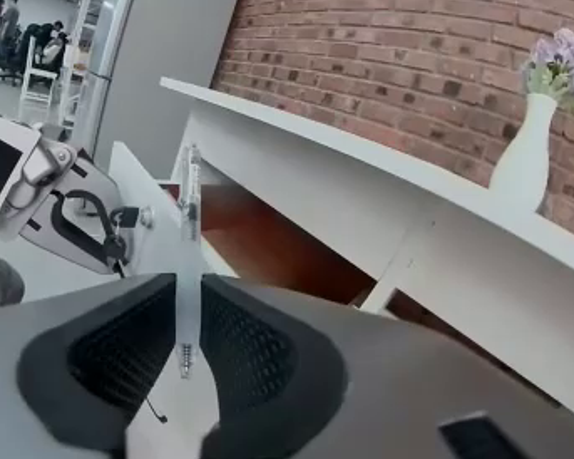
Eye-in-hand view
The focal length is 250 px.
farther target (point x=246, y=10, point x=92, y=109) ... Point x=246, y=10
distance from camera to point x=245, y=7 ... 38.6 inches
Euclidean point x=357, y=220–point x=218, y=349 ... 5.8 inches
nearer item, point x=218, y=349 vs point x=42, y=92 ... Point x=218, y=349
